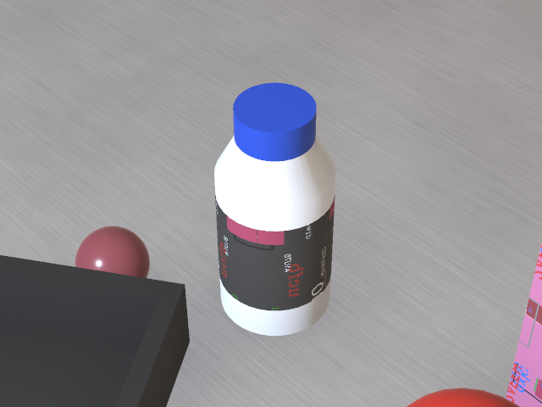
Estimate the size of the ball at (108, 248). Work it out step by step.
Real size ≈ 2.7 cm
Edges: (81, 244), (148, 254)
Size in pixels = √((148 - 81)² + (254 - 244)²) = 68 px
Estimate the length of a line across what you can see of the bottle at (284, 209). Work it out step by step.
Real size ≈ 4.5 cm
Edges: (216, 209), (334, 209)
Size in pixels = 334 - 216 = 118 px
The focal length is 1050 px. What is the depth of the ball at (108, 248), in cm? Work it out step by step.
Depth = focal length × real size / size in pixels = 1050 × 2.7 / 68 = 41.7 cm
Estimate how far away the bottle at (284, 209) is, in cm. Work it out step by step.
Depth = focal length × real size / size in pixels = 1050 × 4.5 / 118 = 40.0 cm
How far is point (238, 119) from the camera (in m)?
0.37
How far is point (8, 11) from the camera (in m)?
0.61
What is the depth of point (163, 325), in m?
0.39
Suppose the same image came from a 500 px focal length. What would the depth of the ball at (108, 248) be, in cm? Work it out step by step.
Depth = focal length × real size / size in pixels = 500 × 2.7 / 68 = 19.9 cm
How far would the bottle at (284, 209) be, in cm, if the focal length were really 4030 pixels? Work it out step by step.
Depth = focal length × real size / size in pixels = 4030 × 4.5 / 118 = 153.7 cm
